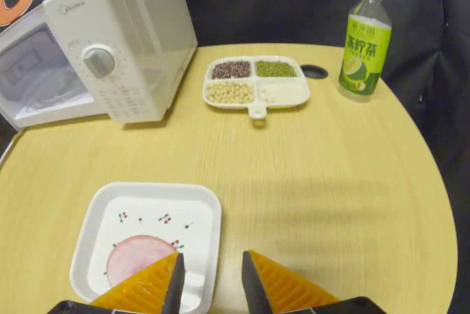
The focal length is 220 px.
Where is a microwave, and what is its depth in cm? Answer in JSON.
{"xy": [90, 55], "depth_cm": 19.0}
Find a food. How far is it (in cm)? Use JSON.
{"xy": [227, 93], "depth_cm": 30.6}
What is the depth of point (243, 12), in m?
0.439
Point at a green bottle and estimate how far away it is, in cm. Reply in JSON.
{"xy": [367, 36], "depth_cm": 16.8}
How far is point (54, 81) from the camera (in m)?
0.383
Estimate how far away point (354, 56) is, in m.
0.209
